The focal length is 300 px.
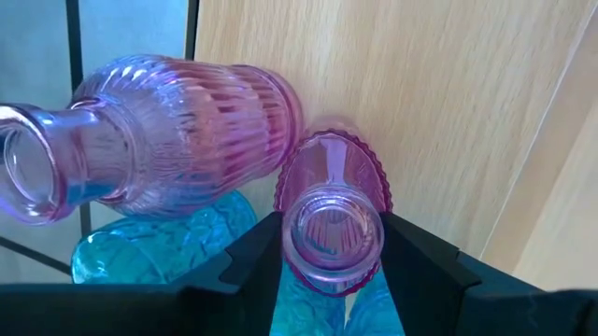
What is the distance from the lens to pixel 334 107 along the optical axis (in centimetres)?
17.4

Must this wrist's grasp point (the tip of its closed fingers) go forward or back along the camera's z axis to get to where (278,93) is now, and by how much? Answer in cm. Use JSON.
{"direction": "forward", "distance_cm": 5.2}

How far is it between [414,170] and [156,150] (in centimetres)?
13.3

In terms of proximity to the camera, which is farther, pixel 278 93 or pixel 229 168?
pixel 278 93

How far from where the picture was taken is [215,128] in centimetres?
11.1

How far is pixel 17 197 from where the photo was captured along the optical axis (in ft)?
0.26

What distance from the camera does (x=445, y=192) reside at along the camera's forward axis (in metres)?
0.17

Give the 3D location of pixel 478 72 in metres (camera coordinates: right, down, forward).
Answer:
(0.088, -0.049, 0.149)

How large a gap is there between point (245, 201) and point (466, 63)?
147 mm

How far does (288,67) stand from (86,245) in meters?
0.14

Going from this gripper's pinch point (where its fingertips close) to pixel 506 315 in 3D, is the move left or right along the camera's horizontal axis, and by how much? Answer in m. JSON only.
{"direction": "right", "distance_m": 0.023}

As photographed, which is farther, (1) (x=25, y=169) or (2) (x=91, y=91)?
(2) (x=91, y=91)

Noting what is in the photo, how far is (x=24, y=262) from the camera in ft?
5.89

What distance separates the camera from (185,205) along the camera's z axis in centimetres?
10.8

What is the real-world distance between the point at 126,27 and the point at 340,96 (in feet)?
4.38

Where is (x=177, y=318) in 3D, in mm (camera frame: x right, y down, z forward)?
(-15, 17, 35)

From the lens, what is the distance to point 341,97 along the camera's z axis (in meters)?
0.17

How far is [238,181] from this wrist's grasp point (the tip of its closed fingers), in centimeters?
4.6

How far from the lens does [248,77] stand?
0.478ft

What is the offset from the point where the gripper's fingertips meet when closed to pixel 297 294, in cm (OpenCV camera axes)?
(-1.2, 3.4, 2.0)

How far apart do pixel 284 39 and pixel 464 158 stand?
0.392 ft

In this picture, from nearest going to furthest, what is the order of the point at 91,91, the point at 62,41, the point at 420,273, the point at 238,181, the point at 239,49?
the point at 420,273 → the point at 91,91 → the point at 238,181 → the point at 239,49 → the point at 62,41

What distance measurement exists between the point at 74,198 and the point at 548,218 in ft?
0.81

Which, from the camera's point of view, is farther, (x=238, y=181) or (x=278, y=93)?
(x=278, y=93)

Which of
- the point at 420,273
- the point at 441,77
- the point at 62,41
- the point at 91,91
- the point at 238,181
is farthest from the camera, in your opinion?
the point at 62,41

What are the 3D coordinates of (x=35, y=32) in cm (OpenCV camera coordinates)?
(-117.0, -61.4, 132.0)

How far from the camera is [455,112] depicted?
0.16 m
